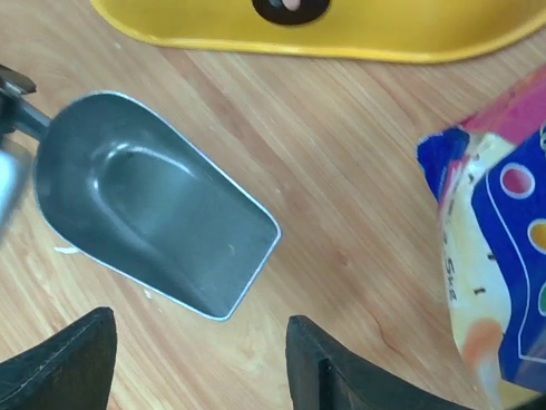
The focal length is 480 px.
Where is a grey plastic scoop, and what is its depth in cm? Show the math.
Location: (145, 206)
Edge pixels: (21, 117), (257, 275)
Size in pixels = √((257 − 21)² + (275 − 117)²) = 284 px
True size ≈ 16.0 cm
Distance = focal length × true size / size in pixels = 480 × 16.0 / 284 = 27.0 cm
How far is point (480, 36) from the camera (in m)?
0.289
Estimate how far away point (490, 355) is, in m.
0.178
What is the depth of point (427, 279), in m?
0.303
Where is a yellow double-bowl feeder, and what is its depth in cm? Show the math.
Location: (384, 30)
Edge pixels: (123, 31), (533, 31)
Size in pixels = 533 − 123 = 410 px
True size ≈ 27.9 cm
Distance = focal length × true size / size in pixels = 480 × 27.9 / 410 = 32.7 cm
